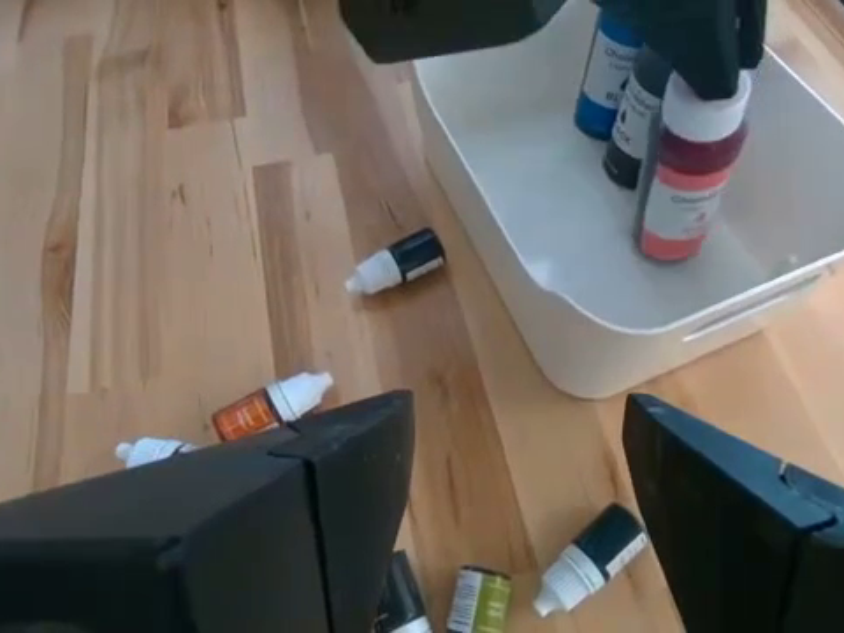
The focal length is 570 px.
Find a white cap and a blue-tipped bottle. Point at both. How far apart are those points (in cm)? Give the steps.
White cap: at (698, 120), depth ≈ 19.9 cm
Blue-tipped bottle: at (616, 43), depth ≈ 26.9 cm
Gap in the image plane ≈ 6.2 cm
Depth gap = 26.9 - 19.9 = 7.0 cm
Distance = √(gap in the image plane² + depth gap²) = √(6.2² + 7.0²) = 9.4 cm
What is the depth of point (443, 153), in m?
0.265
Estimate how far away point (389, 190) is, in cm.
30.6
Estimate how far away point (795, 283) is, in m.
0.201
